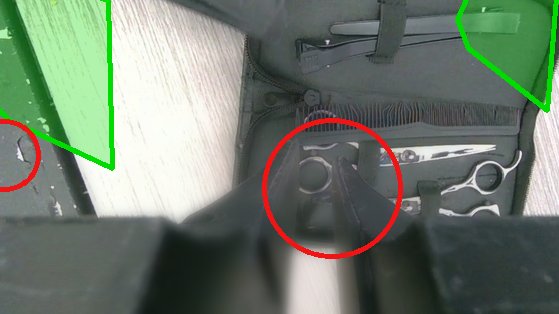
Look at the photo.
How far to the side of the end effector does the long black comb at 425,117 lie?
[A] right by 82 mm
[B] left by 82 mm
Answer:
A
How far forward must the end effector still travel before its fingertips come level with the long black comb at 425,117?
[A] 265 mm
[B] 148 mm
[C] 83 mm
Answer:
C
